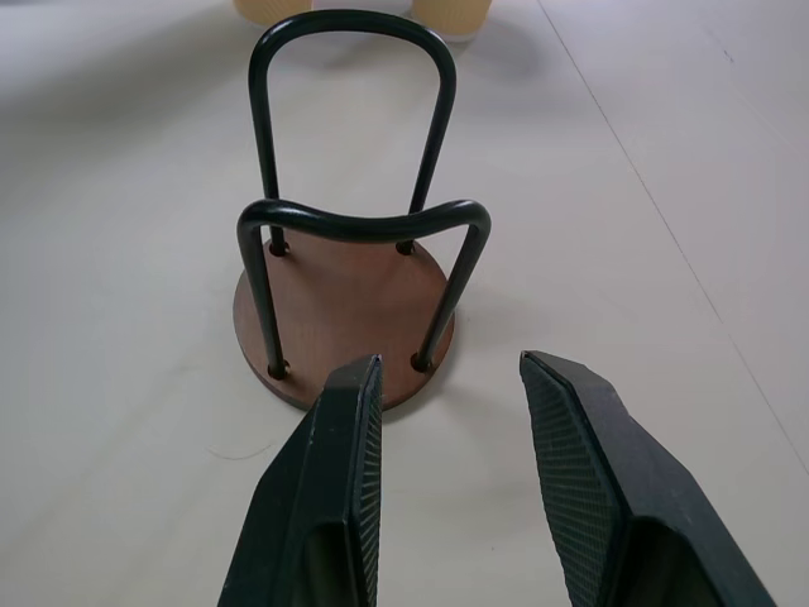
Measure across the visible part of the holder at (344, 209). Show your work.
Physical span ≈ 5.8 cm
Edge pixels: (250, 205), (489, 217)
Span in the image = sqrt((489 - 250)^2 + (217 - 205)^2) = 239 px
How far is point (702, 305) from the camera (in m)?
0.285
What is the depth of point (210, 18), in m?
0.329
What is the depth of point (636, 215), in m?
0.309
